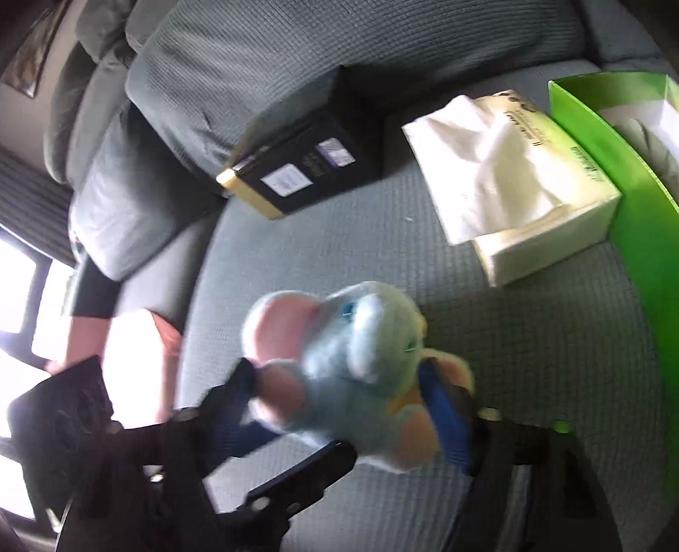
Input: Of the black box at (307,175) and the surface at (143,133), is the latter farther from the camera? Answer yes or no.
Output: Yes
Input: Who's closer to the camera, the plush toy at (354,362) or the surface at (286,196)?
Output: The plush toy at (354,362)
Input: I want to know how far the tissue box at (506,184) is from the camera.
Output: 4.1 inches
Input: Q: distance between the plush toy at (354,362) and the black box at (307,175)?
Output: 7.8 inches
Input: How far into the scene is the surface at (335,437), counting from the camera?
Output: 4.0 inches
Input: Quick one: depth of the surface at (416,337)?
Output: 4.4 inches
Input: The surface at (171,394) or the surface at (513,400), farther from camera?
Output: The surface at (171,394)
